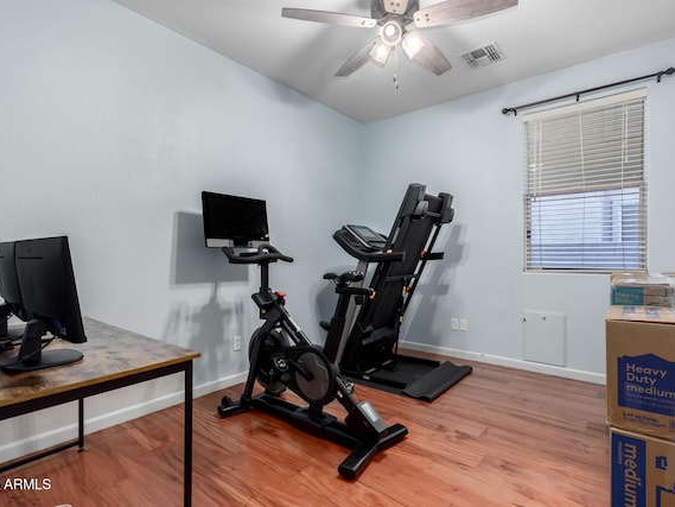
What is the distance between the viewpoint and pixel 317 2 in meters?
2.47

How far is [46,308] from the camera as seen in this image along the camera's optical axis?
1.34m

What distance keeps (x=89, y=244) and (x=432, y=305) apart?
3.24 metres

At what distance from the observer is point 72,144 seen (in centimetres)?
228

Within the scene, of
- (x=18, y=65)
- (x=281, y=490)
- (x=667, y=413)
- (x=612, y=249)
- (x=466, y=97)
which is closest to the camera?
(x=667, y=413)

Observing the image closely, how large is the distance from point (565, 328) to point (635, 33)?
244 centimetres

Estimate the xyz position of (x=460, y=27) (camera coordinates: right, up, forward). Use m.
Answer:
(0.93, 1.69, 2.66)

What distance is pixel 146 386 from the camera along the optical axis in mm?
2597

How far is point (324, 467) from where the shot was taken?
75.9 inches

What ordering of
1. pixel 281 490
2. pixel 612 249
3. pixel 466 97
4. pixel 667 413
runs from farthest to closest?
pixel 466 97, pixel 612 249, pixel 281 490, pixel 667 413

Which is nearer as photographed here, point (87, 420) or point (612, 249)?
point (87, 420)

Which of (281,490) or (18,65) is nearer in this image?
(281,490)

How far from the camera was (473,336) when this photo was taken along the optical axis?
3752 millimetres

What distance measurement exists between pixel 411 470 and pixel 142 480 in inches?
53.9

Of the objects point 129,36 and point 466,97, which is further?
point 466,97

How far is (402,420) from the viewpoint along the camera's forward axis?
2443mm

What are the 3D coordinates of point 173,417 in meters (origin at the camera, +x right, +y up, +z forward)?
(-1.15, -1.15, 2.56)

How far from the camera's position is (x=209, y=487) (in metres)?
1.78

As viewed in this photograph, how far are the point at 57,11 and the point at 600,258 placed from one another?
440 centimetres

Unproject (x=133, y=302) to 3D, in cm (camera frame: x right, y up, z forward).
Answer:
(-142, -34, 253)

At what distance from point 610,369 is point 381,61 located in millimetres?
2359

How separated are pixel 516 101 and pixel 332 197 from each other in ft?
7.02

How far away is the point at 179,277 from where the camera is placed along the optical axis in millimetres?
2800
